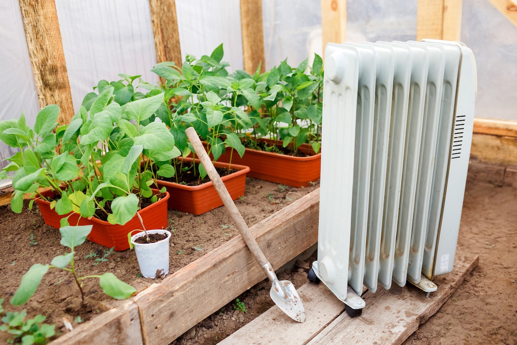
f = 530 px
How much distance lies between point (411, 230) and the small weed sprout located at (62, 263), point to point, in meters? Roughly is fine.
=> 0.8 metres
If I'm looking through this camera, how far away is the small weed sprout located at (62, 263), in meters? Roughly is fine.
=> 1.0 metres
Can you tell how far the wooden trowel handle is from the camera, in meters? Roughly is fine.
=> 1.3 metres
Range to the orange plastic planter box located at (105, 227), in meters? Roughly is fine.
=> 1.3 metres
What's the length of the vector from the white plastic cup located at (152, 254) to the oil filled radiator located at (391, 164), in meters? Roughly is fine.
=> 0.6 metres
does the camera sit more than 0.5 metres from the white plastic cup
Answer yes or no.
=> yes
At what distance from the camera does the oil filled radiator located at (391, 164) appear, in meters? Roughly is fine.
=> 1.2 metres
